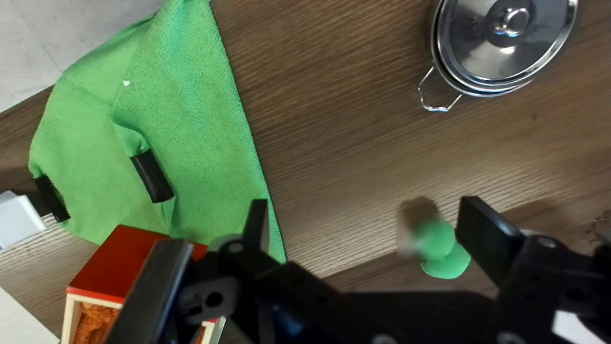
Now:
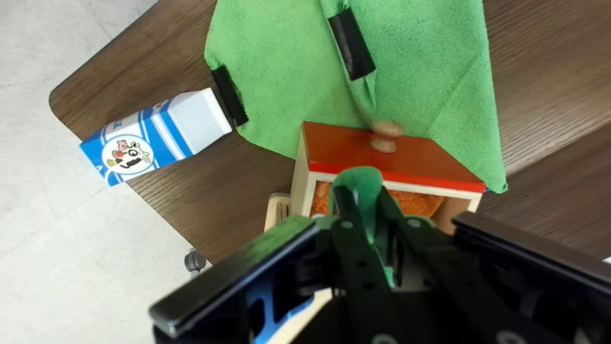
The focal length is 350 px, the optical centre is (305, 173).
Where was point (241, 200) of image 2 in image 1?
[68, 277]
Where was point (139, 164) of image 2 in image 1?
out of view
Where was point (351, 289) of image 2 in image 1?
on the gripper
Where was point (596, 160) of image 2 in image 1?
[373, 281]
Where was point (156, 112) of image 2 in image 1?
out of view
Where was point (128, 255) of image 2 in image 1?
hidden
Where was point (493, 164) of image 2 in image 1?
hidden
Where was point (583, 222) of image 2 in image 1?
hidden
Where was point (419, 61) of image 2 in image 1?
[213, 194]
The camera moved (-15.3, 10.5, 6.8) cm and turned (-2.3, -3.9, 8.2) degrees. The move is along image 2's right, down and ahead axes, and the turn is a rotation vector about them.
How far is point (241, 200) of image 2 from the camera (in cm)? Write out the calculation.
Match in image 1: (68, 277)
Lens distortion: small
Corrected for the turn = (68, 277) rotated by (2.3, 3.9, -8.2) degrees = (119, 287)
Shift in x = 119 - 241 = -122 px
Pixels from centre = 119 - 305 = -186 px
Depth = (focal length * move right - pixels from centre * move ahead) / shift = (350 * (-15.3) - (-186) * 6.8) / (-122) = (-5355 - (-1264.8)) / (-122) = -4090.2 / (-122) = 33.5 cm
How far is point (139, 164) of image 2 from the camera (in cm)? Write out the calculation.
Match in image 1: out of view, so can't triangulate
Depth by eye ~ 26.5 cm
